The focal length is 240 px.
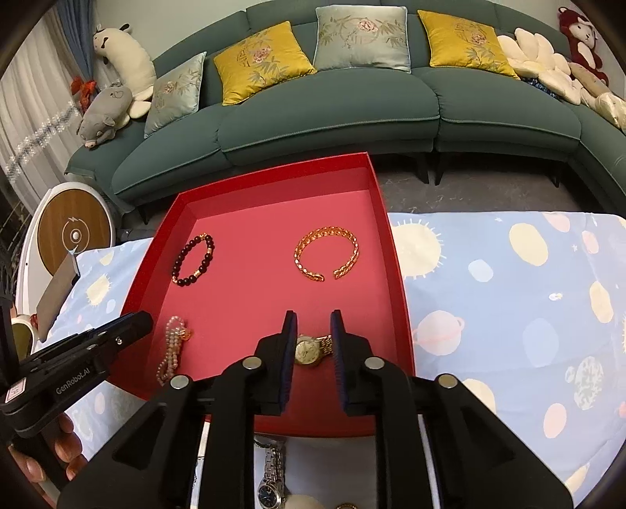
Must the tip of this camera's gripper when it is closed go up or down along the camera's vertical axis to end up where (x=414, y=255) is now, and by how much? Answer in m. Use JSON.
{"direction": "up", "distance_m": 0.035}

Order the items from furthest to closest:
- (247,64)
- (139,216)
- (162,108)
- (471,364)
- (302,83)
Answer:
(139,216) → (162,108) → (247,64) → (302,83) → (471,364)

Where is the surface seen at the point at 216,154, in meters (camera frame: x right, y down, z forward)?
(-0.328, -0.338, 0.724)

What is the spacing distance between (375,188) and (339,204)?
2.41 inches

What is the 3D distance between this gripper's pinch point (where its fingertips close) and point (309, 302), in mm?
66

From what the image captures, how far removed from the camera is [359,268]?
0.669 ft

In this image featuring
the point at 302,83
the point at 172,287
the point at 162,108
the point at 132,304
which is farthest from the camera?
the point at 162,108

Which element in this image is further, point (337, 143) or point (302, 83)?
point (302, 83)

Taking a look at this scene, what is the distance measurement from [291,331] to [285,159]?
732 millimetres

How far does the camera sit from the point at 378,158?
0.980 m

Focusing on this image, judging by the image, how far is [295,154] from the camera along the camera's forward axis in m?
0.722

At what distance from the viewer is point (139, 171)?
0.782m

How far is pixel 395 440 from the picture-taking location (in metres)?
0.045

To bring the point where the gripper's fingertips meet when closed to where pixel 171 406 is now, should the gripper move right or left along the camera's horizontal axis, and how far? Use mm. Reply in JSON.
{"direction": "left", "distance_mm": 45}

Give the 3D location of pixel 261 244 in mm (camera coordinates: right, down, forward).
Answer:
(-54, -9, 247)

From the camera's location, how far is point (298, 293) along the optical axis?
202 millimetres

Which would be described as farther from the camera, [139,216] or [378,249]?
[139,216]

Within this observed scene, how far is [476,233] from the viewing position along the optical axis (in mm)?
193

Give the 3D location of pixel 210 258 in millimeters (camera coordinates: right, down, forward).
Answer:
(-114, 5, 250)

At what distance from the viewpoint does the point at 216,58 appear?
84.3cm

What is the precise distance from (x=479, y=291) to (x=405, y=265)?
69mm

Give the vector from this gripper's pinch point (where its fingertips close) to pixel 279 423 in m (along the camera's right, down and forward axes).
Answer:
(-0.025, 0.081, 0.006)

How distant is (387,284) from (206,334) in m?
0.164

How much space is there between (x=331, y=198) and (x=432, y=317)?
0.550 ft

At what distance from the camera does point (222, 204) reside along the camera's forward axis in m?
0.286

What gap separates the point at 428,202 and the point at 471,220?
62.0cm

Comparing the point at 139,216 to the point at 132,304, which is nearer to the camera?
the point at 132,304
